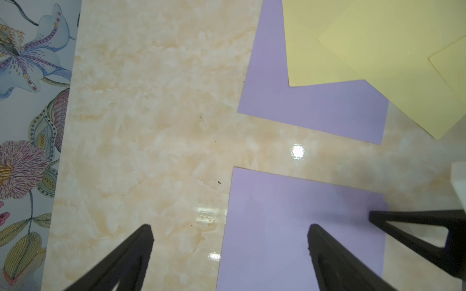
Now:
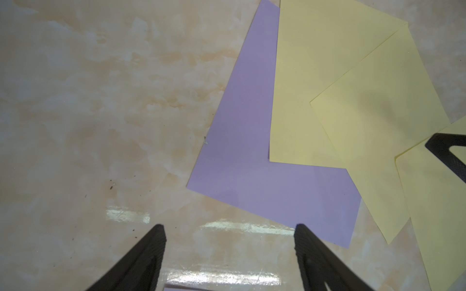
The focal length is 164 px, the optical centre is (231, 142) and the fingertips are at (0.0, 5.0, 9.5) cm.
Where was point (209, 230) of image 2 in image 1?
[255, 135]
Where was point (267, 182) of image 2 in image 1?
[291, 101]
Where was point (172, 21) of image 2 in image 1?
[217, 25]
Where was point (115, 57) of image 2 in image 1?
[194, 54]
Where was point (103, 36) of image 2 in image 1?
[187, 46]
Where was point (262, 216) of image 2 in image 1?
[291, 123]
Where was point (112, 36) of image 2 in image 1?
[191, 45]
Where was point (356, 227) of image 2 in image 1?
[387, 126]
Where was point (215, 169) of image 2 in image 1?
[253, 99]
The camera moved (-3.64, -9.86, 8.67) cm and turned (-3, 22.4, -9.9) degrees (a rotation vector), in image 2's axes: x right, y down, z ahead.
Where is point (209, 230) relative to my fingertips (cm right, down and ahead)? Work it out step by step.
In image 1: (255, 135)
Lens distortion: small
Without the rotation = (255, 135) rotated by (3, -22.4, 9.9) degrees = (192, 125)
Shift in y = 125 - 230 = -105 px
Pixels from centre = 125 - 142 = -17 px
Depth = (focal length * move down - pixels from centre * move ahead) / shift = (164 * (-9.86) - (-17) * 8.67) / (-105) = (-1617.04 - (-147.39)) / (-105) = -1469.65 / (-105) = 14.0 cm
Right of the camera: about -1.8 cm
Down from the camera: about 7.1 cm
From the fingertips = (right, down, depth) - fingertips = (-1.8, 7.1, 14.0) - (0.0, 5.0, 9.5) = (-1.8, 2.1, 4.5) cm
Would the fingertips close on that exact spot? no
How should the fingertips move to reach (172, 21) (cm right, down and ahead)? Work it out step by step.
In image 1: (217, 25)
Lens distortion: small, but non-square pixels can throw off triangulation
Depth: about 14.6 cm
Right of the camera: about -5.2 cm
Down from the camera: about -10.1 cm
From the fingertips = (right, down, depth) - fingertips = (-5.2, -10.1, 14.6) - (0.0, 5.0, 9.5) = (-5.2, -15.1, 5.1) cm
Would the fingertips close on that exact spot? no
